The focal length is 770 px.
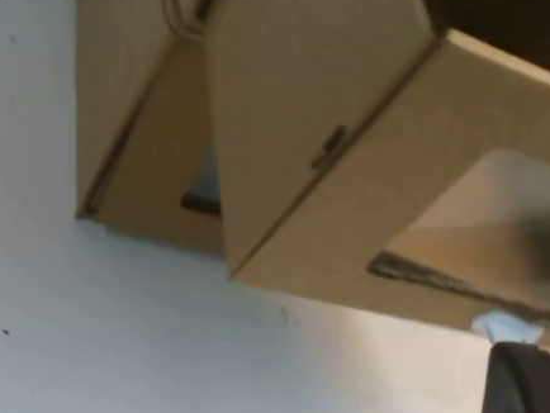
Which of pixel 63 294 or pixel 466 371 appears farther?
pixel 466 371

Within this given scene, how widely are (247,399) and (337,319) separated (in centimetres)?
9.8

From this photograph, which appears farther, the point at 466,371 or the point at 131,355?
the point at 466,371

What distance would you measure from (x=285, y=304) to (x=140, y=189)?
0.11m

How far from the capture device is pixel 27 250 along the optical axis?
362mm

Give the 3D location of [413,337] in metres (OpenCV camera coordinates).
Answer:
(0.083, 0.079, 0.465)

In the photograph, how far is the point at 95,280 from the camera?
0.37 m

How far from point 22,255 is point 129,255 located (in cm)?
5.7

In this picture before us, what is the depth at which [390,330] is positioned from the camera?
18.08 inches

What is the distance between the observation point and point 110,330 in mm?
350

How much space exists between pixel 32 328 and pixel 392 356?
207 mm

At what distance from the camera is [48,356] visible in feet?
1.06

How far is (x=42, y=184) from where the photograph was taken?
1.326 feet

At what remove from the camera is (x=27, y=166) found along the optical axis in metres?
0.41

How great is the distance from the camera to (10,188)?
0.39m

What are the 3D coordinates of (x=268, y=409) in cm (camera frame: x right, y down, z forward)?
(-0.3, 9.6, 36.2)
